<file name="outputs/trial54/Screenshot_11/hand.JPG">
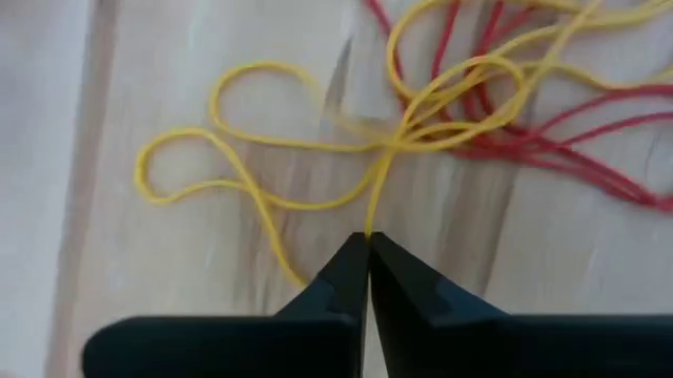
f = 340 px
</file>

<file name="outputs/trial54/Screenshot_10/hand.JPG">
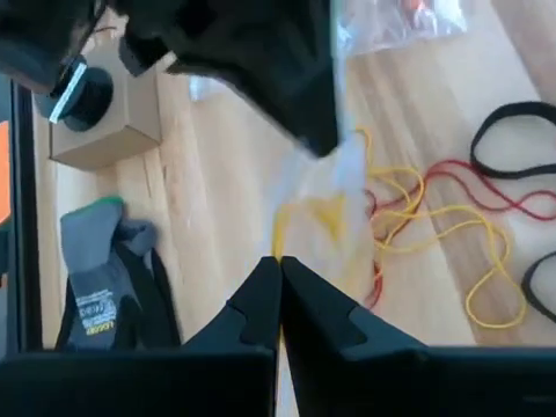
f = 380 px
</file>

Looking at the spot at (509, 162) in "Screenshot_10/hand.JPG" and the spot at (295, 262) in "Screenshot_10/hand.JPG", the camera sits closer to the spot at (295, 262) in "Screenshot_10/hand.JPG".
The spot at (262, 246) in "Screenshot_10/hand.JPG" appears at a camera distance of 12.6 inches.
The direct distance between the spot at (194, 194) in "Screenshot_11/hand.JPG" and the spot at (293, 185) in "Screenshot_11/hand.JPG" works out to 1.3 inches.
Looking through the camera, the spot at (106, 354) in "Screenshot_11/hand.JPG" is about 1.3 inches away.
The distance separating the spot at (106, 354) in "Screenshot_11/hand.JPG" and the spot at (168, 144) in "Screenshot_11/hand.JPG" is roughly 3.5 inches.
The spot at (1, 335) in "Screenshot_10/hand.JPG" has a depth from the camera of 60.2 inches.
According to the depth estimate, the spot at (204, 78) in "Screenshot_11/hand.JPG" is 4.3 inches from the camera.
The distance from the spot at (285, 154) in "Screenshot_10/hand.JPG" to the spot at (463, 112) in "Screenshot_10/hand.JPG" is 5.5 inches.
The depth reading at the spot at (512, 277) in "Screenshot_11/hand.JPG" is 4.0 inches.
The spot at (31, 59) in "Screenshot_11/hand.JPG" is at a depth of 4.5 inches.
